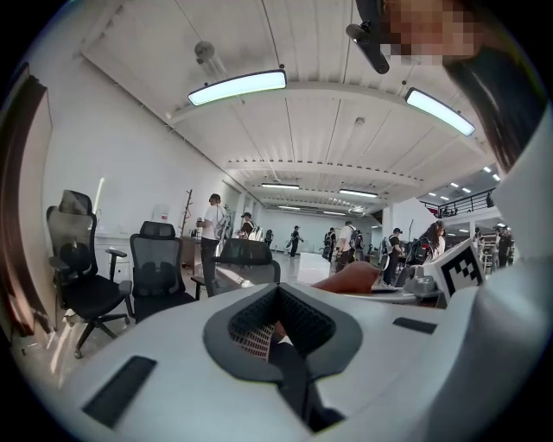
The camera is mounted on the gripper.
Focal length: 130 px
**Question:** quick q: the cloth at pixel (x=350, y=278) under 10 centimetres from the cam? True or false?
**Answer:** false

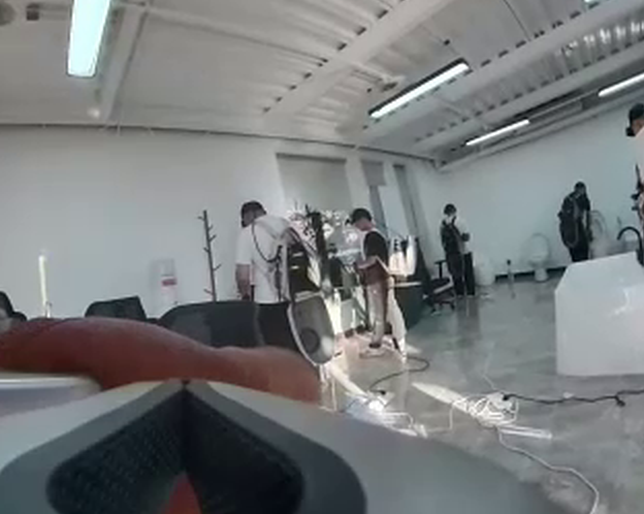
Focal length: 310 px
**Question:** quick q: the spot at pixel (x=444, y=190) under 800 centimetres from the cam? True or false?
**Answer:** true

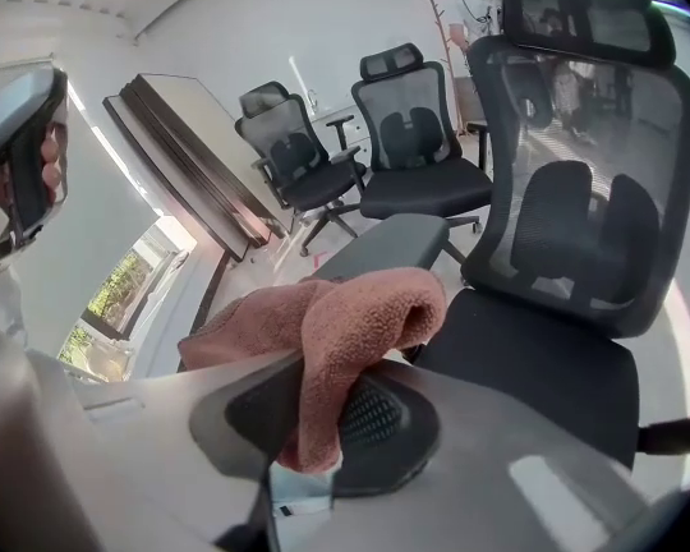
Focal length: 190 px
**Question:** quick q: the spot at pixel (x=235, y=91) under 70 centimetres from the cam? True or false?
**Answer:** false

